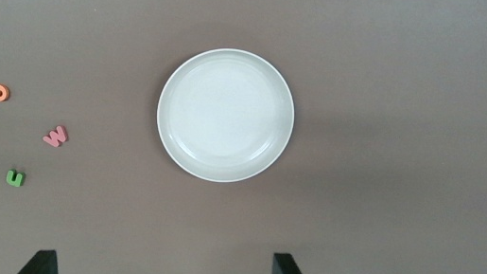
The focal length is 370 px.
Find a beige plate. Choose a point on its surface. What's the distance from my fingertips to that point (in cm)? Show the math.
Where the fingertips would meet: at (168, 261), depth ≈ 16.4 cm
Beige plate: at (225, 115), depth ≈ 54.8 cm
Forward = object depth - fingertip depth = 54.8 - 16.4 = 38.4 cm
Right of the fingertips ≈ 6.0 cm
Down from the fingertips ≈ -7.8 cm
Total distance = √(forward² + right² + down²) = √(38.4² + 6.0² + (-7.8)²) = 39.6 cm
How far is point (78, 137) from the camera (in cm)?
56.5
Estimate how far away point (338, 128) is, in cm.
55.5
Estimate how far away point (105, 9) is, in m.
0.514
